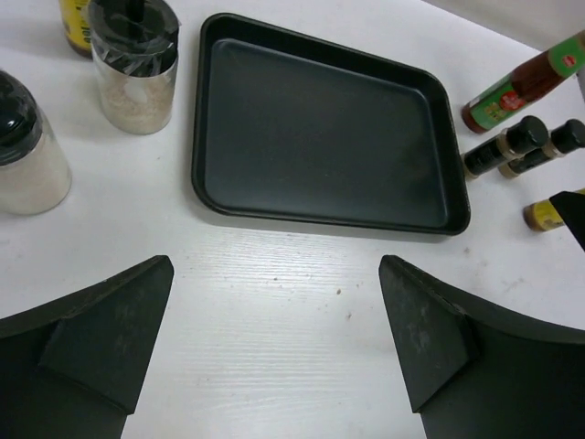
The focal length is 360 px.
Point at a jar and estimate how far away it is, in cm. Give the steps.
Location: (134, 49)
Opposite edges: (95, 67), (176, 67)
Size in pixels = 176 - 95 = 81 px
Actual size ≈ 6.1 cm
Depth = focal length * actual size / size in pixels = 360 * 6.1 / 81 = 27.1 cm
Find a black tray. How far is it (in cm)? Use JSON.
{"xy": [317, 132], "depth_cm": 42.4}
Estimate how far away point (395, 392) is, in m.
0.364
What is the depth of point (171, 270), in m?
0.153
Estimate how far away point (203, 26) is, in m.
0.380
